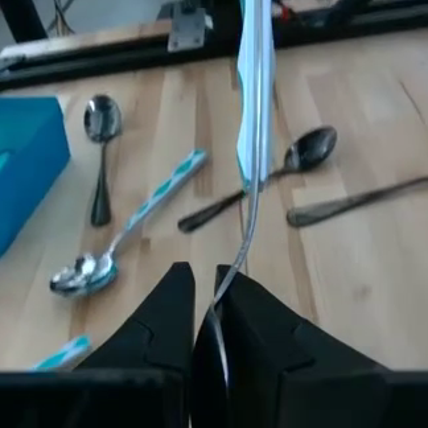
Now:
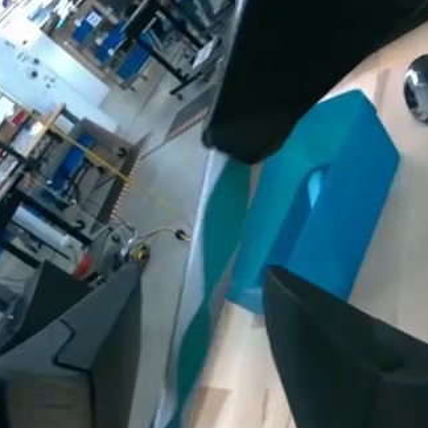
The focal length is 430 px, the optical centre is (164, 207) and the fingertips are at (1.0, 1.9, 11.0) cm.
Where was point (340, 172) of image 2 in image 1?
[23, 157]
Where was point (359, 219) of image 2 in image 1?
[31, 191]
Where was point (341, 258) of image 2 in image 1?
[11, 216]
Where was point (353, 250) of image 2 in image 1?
[21, 212]
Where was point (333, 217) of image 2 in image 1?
[10, 187]
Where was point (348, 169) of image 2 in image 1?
[30, 156]
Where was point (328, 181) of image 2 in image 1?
[12, 161]
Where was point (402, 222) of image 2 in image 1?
[60, 199]
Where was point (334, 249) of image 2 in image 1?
[7, 209]
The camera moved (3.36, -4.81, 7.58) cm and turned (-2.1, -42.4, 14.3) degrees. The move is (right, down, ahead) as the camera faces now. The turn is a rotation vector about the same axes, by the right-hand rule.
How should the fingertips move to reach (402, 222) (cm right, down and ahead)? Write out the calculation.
Same point in image 1: (60, 199)
Lens distortion: small
Without the rotation = (60, 199) rotated by (2.1, 42.4, -14.3) degrees = (396, 165)
Parallax in y = 165 − 222 = -57 px
Pixels from centre = 165 − 207 = -42 px
Depth = (focal length × move down − pixels from centre × move ahead) ÷ parallax = (430 × (-4.81) − (-42) × 7.58) ÷ (-57) = (-2068.3 − (-318.36)) ÷ (-57) = -1749.94 ÷ (-57) = 30.7 cm
Right of the camera = (x − centre x) × depth ÷ focal length = (402 − 164) × 30.7 ÷ 430 = 17.0 cm
Down from the camera = (y − centre y) × depth ÷ focal length = (222 − 207) × 30.7 ÷ 430 = 1.1 cm
Offset = (right, down, depth) − fingertips = (17.0, 1.1, 30.7) − (1.0, 1.9, 11.0) = (16.0, -0.8, 19.7) cm
Between the fingers? no
